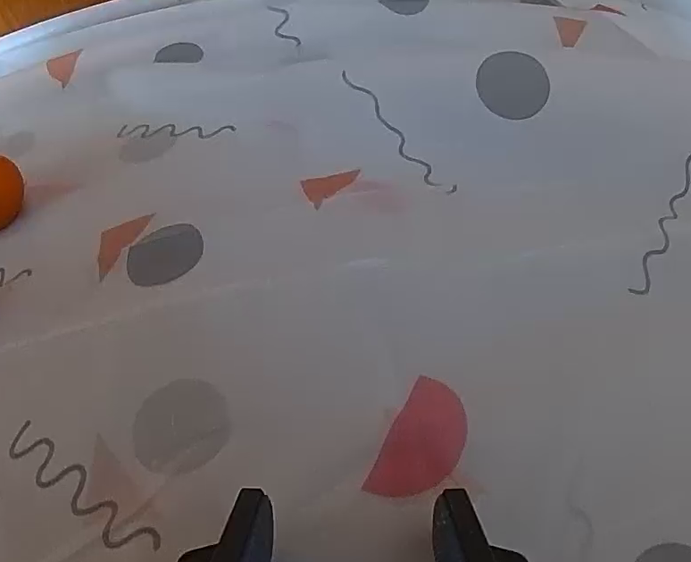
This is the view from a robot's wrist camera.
Of the two, pixel (375, 272) and pixel (125, 441), which one is farther back?
pixel (375, 272)
Which one's further back, pixel (430, 310) or pixel (567, 108)?
pixel (567, 108)
Depth-wise, which is further back, pixel (67, 64) or pixel (412, 432)?
pixel (67, 64)
Distance of pixel (567, 108) relative to pixel (125, 441) (centimetres)? Digits only.
20.7
Give an estimate of the distance between pixel (375, 272) and pixel (412, 432). Answer in centimetres. Digits only.
6.0
Depth estimate for pixel (233, 556), please. Answer in centimetres. Digits only.
8.6
Checking: how far is pixel (67, 64) from pixel (233, 556) (centimetres)? Digits only.
30.9
